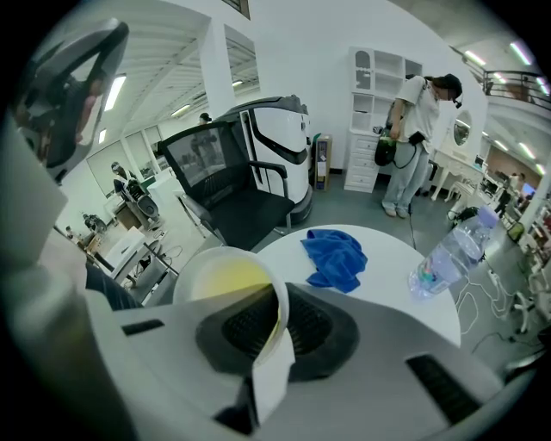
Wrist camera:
Q1. checking depth order, the point at (374, 123) or the point at (394, 247) nearer the camera?
A1. The point at (394, 247).

Q2. Which one is closer to the lens, the point at (380, 216) or the point at (316, 111), in this image?
A2. The point at (380, 216).

Q3. Between the point at (328, 282) and the point at (202, 245), which is further from where the shot was taken?
A3. The point at (202, 245).

Q4. Tell me the distance between the point at (316, 111) and the point at (394, 247). I need it in m.
A4. 2.07 m.

Q5. What's the spatial distance between the point at (202, 245) and the point at (380, 216) (m)?
A5. 1.97 m.

Q6. What is the depth value of the point at (204, 262) (m)?
A6. 0.12 m.

